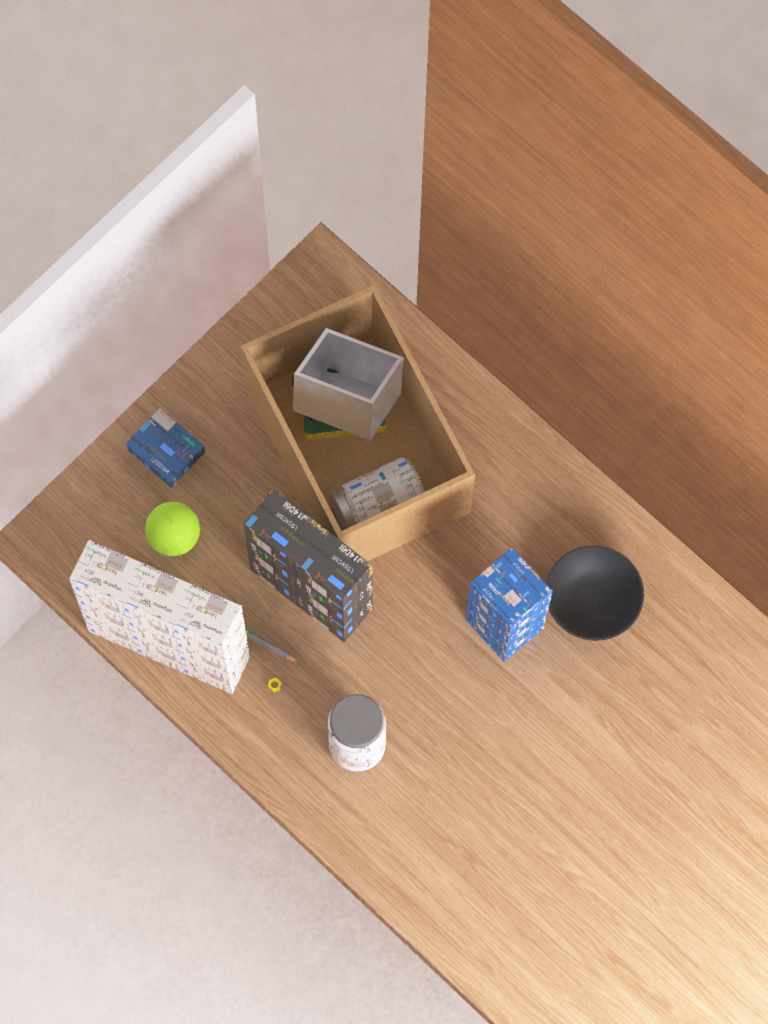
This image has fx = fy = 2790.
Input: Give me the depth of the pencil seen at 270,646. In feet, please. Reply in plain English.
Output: 12.4 feet.
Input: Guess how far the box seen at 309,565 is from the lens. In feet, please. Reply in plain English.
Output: The box seen at 309,565 sits about 11.8 feet away.
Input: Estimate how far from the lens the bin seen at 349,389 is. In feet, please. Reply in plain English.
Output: Around 12.4 feet.
